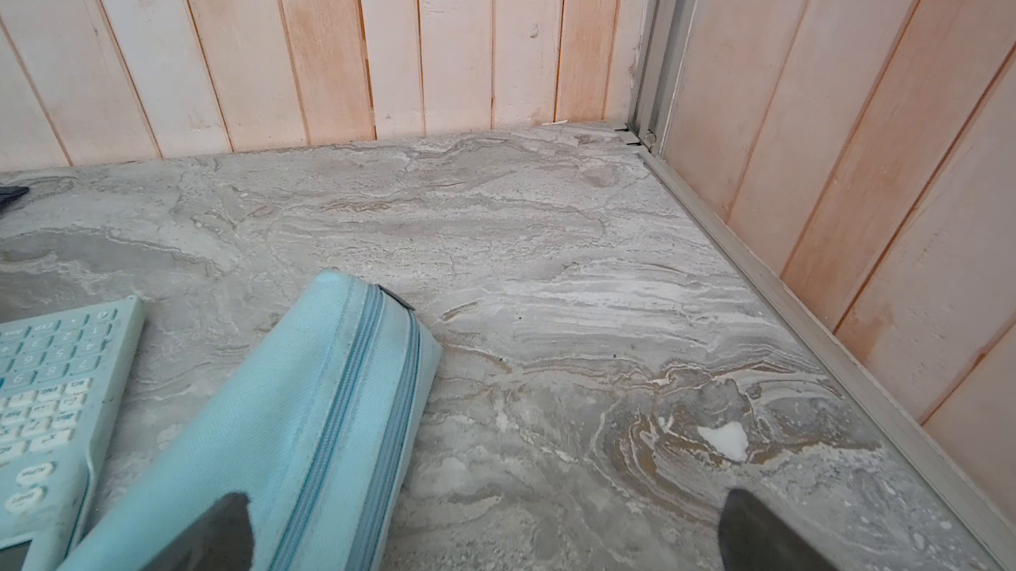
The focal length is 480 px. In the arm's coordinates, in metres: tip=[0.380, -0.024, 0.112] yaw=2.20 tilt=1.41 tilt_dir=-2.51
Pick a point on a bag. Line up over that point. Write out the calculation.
Bag: at (304, 432)
Where the gripper would land: below the picture
Offset right in the picture ≈ -0.061 m
Offset up in the picture ≈ 0.053 m
Picture right, in the arm's axes = (cos(yaw), sin(yaw)) = (cos(2.20), sin(2.20)) = (-0.589, 0.808)
Picture up, in the arm's axes = (-sin(yaw), cos(yaw)) = (-0.808, -0.589)
Move = offset right · picture right + offset up · picture up = -0.061 · (-0.589, 0.808) + 0.053 · (-0.808, -0.589) = (-0.007, -0.081) m
Goal = tip + move = (0.380, -0.024) + (-0.007, -0.081) = (0.373, -0.105) m
Distance to move = √((-0.007)² + (-0.081)²) = 0.081 m
Lined up already (within 0.02 m)? 0.081 ≥ 0.02, so no
